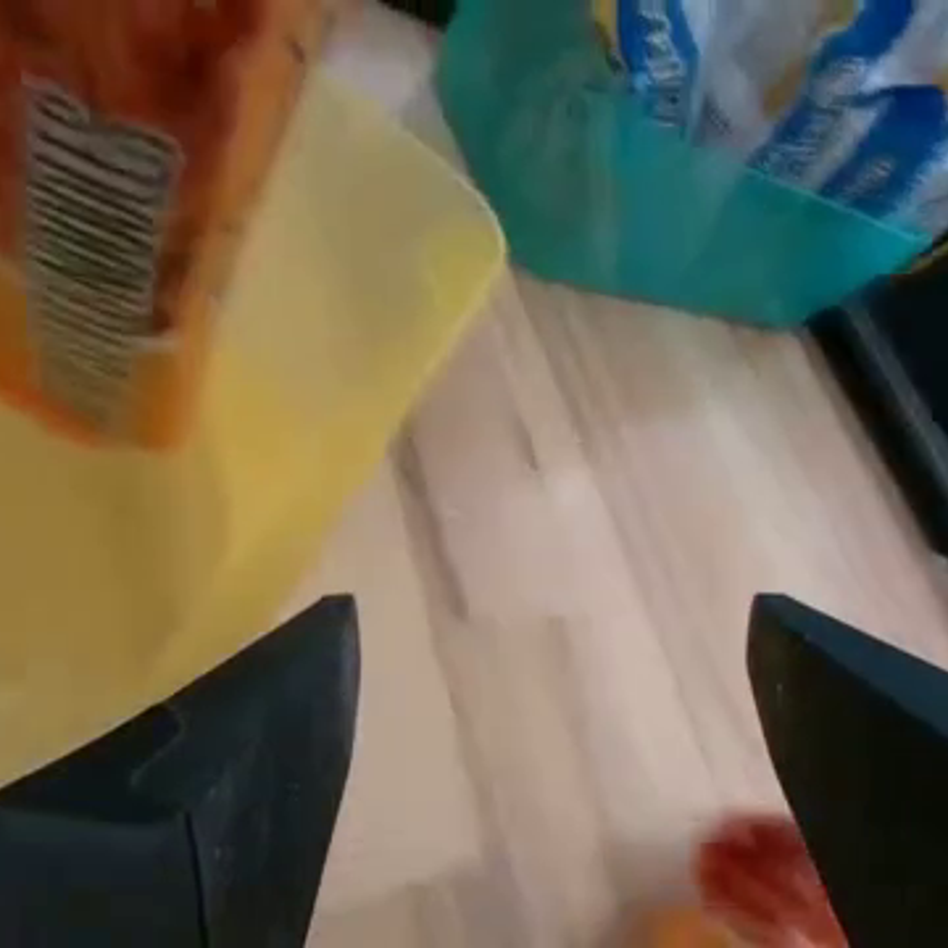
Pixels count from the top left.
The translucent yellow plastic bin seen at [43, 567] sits 3.8 inches from the gripper's fingertips.
